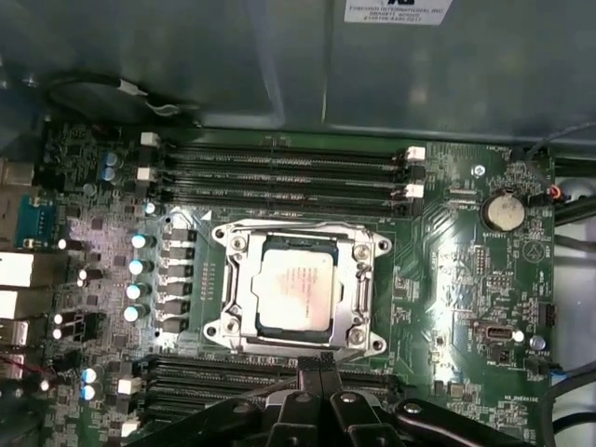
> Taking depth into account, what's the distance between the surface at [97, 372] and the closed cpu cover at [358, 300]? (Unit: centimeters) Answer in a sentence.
The direct distance between the surface at [97, 372] and the closed cpu cover at [358, 300] works out to 15.2 centimeters.
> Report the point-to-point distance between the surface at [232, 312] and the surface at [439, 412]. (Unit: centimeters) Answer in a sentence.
The straight-line distance between the surface at [232, 312] and the surface at [439, 412] is 12.8 centimeters.
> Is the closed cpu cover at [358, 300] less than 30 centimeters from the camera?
Yes
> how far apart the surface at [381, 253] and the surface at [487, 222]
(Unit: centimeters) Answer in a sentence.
A string stretched from the surface at [381, 253] to the surface at [487, 222] would measure 6.2 centimeters.
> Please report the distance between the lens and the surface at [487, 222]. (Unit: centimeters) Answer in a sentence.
Along the camera's viewing axis, the surface at [487, 222] is 20.7 centimeters out.
